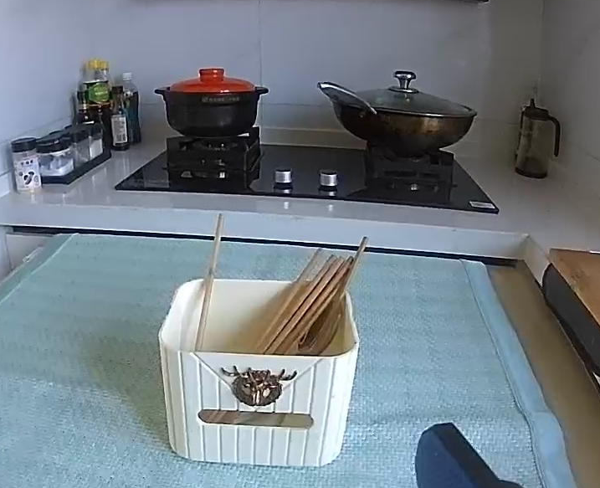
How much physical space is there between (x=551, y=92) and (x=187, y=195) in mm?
968

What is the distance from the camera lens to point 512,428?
0.482 meters

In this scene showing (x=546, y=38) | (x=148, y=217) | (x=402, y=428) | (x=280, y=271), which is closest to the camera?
(x=402, y=428)

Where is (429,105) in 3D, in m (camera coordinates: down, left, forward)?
(-0.280, -0.272, 1.008)

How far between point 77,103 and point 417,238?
944 millimetres

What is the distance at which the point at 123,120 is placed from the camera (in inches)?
50.80

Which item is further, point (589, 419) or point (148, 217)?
point (148, 217)

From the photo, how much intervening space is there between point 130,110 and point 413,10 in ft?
2.670

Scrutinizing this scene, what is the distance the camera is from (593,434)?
0.475 meters

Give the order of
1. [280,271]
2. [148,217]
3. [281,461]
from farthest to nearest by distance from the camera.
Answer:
[148,217], [280,271], [281,461]

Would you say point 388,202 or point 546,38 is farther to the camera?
point 546,38

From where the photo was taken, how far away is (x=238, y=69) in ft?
4.392

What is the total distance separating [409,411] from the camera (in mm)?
513

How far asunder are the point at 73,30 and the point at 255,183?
2.258ft

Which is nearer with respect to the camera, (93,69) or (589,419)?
(589,419)

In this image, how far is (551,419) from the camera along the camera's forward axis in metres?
0.490

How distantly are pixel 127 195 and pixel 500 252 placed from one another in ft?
2.286

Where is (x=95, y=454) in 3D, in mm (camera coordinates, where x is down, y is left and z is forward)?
(198, 186, 424)

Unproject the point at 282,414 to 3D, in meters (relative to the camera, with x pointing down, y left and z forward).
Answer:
(0.140, 0.012, 0.409)

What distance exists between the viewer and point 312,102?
4.478ft

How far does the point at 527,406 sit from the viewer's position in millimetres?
520

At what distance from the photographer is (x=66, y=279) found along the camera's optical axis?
737 mm

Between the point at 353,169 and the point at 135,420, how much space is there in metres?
0.806
